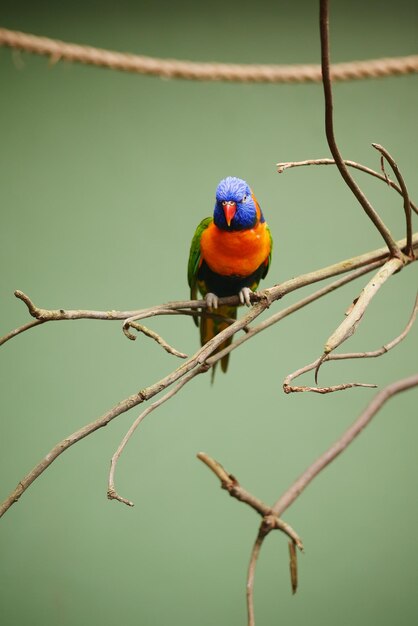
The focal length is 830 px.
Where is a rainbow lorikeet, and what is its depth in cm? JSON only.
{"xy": [228, 256], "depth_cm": 111.9}
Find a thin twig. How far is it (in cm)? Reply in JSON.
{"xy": [293, 309], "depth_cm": 90.4}
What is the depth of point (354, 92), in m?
1.455
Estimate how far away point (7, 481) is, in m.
1.407
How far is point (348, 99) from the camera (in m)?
1.455
